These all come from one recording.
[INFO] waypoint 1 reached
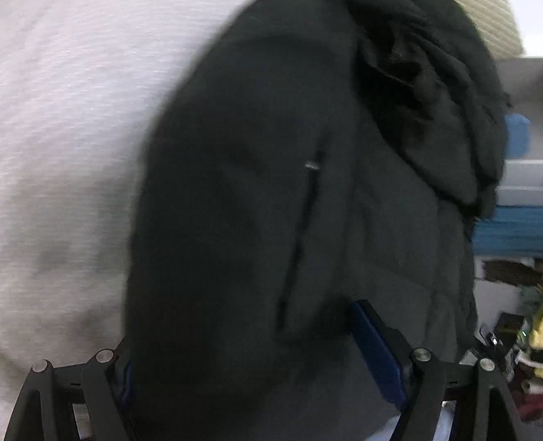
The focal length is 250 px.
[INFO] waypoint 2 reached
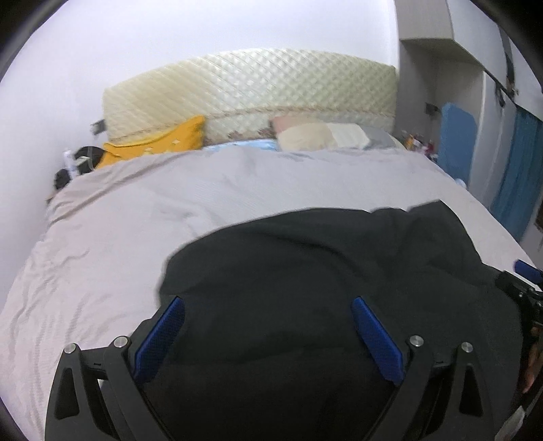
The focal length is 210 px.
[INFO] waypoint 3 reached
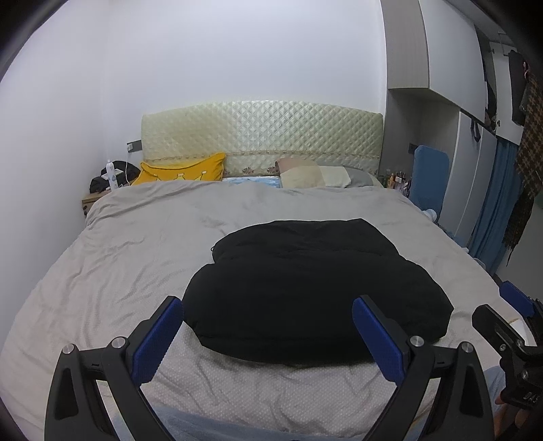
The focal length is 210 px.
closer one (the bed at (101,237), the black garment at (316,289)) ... the black garment
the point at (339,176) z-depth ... 113.7 centimetres
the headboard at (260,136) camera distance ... 126.1 centimetres
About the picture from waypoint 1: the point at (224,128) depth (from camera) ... 9.4 centimetres
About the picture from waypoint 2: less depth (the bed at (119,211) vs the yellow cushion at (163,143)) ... the bed
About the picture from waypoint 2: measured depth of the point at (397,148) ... 74.9 centimetres
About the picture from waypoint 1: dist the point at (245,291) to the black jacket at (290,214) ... 3.6 centimetres
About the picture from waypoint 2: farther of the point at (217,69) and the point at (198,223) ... the point at (217,69)
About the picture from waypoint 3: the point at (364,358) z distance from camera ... 31.7 centimetres
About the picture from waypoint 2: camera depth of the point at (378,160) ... 66.4 centimetres
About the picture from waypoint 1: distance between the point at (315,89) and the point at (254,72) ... 3.3 centimetres
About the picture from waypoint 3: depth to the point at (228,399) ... 26.6 centimetres
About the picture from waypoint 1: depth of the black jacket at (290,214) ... 10.5 centimetres
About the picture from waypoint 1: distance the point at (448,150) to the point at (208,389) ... 25.0 centimetres
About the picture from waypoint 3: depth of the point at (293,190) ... 102.1 centimetres
